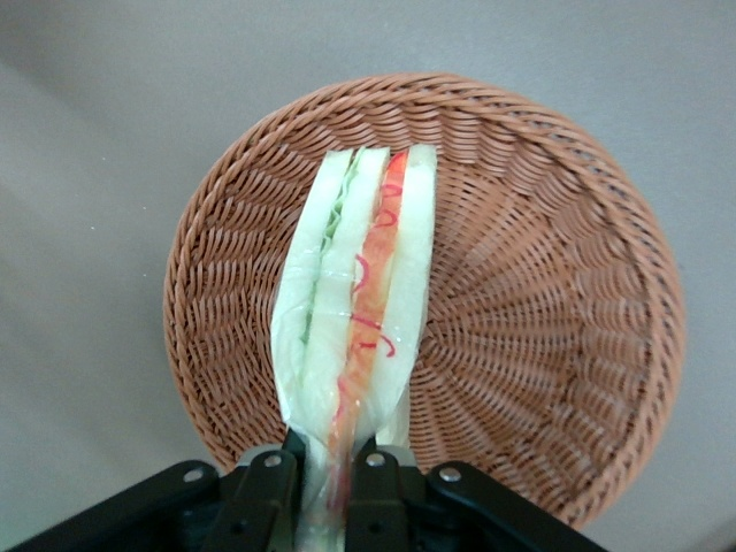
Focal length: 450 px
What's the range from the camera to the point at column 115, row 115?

12.4 in

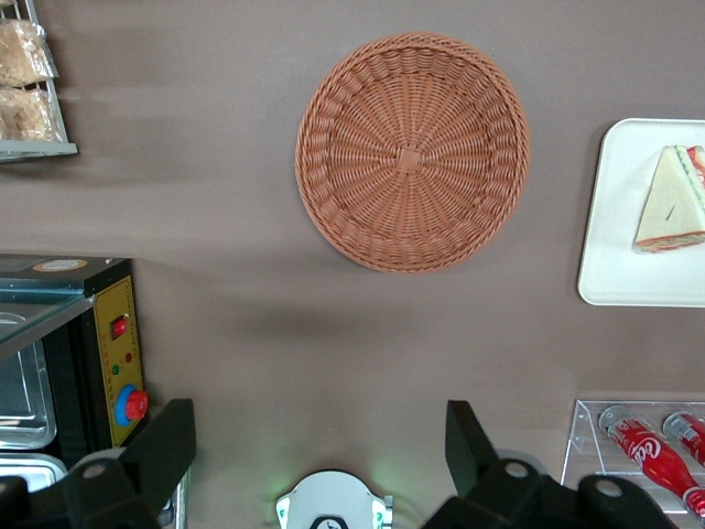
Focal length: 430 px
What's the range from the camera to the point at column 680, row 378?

26.9 in

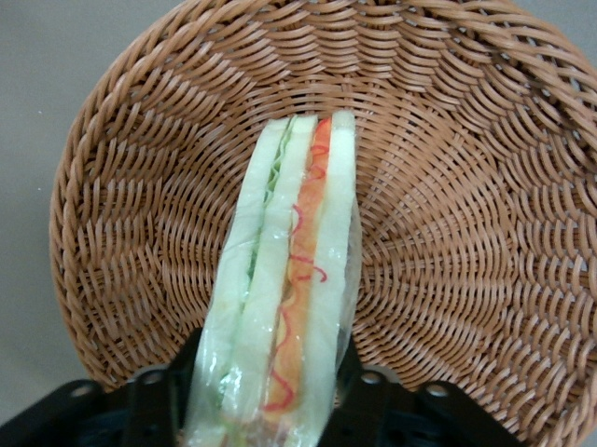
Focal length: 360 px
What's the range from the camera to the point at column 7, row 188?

9.7 in

